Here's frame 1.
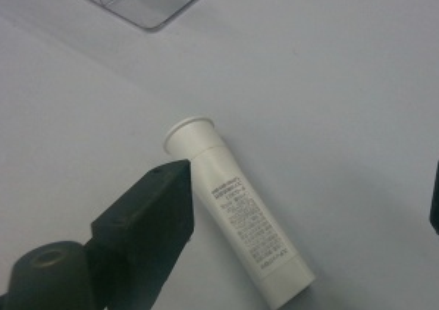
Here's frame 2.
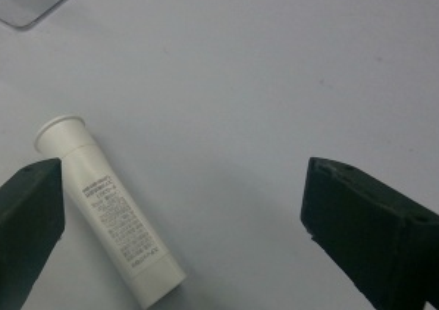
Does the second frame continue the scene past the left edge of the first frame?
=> No
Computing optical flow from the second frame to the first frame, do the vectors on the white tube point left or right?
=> Right
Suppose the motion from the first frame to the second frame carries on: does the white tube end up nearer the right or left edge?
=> Left
